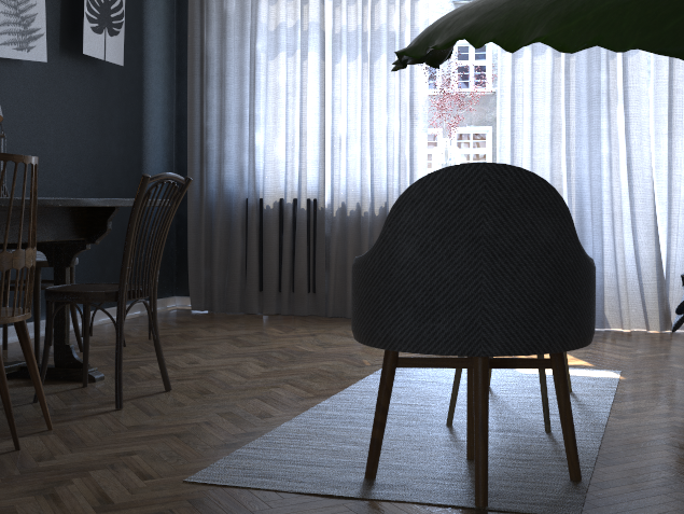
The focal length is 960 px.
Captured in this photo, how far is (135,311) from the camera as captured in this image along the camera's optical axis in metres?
6.08

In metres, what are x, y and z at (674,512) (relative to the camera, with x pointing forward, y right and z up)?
(2.20, 0.77, -0.59)

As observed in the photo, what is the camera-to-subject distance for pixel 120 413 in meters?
3.32

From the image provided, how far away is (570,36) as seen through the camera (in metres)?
0.24

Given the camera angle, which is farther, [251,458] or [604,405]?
[604,405]

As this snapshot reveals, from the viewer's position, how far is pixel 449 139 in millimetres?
5936

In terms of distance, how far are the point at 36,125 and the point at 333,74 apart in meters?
1.77

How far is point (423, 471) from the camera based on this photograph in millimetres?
2555

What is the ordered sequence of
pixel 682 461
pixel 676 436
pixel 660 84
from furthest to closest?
pixel 660 84 > pixel 676 436 > pixel 682 461

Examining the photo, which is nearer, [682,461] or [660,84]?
[682,461]

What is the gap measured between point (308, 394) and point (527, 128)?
2.63m

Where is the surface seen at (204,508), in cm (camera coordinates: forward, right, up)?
(229, -32, -58)

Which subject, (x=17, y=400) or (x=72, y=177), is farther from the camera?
(x=72, y=177)

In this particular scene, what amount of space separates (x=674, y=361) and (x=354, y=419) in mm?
1866

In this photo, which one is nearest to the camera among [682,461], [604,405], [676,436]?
[682,461]

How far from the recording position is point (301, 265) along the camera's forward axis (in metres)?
6.04

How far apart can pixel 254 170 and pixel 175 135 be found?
73cm

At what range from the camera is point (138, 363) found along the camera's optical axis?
4318 millimetres

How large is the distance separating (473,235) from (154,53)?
450 centimetres

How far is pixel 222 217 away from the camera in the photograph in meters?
6.26

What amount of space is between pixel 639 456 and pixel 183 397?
66.1 inches

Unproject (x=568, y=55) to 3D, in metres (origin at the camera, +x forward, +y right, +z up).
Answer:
(5.41, 1.31, 1.17)

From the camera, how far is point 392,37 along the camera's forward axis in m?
5.75
